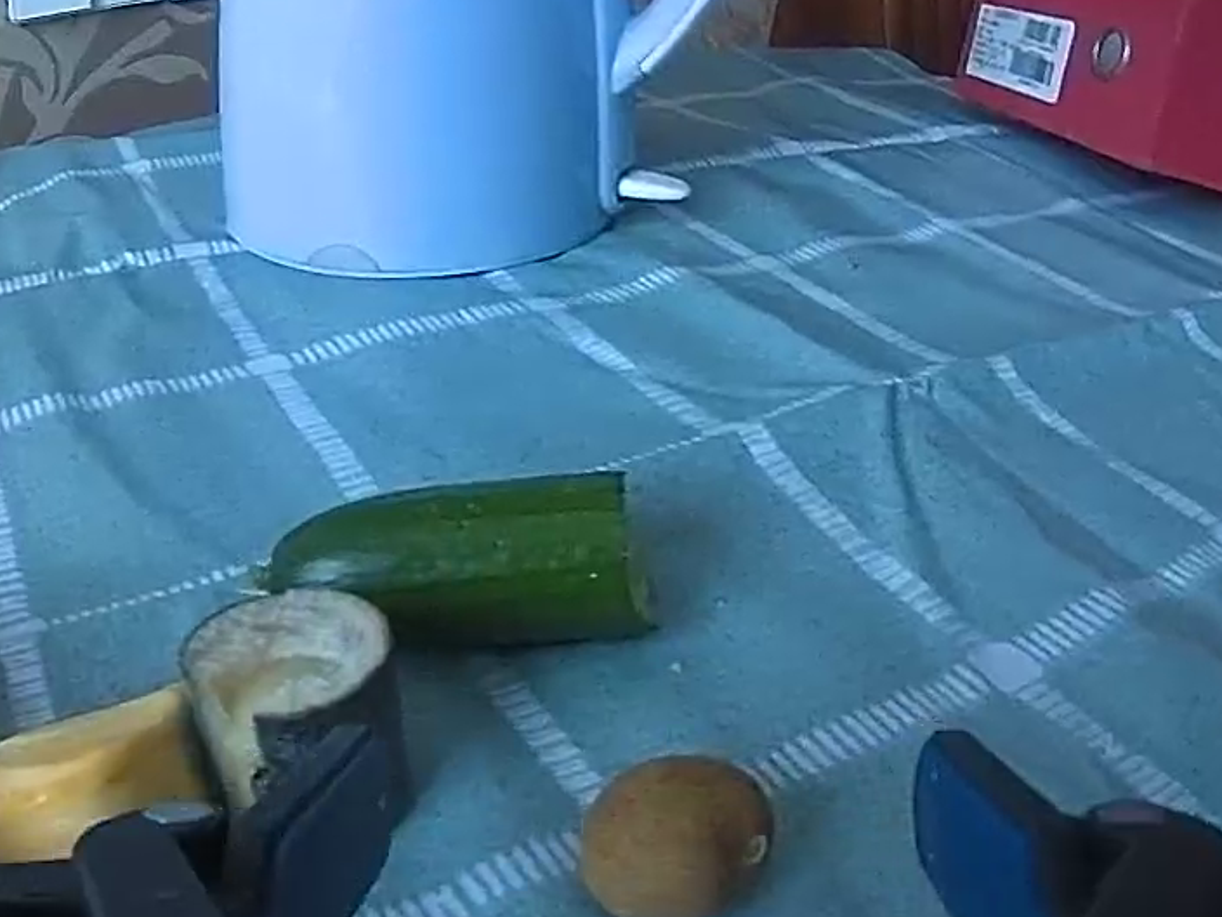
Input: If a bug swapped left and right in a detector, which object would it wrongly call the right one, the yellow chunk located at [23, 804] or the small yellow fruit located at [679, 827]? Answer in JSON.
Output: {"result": "the yellow chunk"}
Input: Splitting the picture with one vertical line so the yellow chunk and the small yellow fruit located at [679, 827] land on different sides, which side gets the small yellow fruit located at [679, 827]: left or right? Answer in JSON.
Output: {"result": "right"}
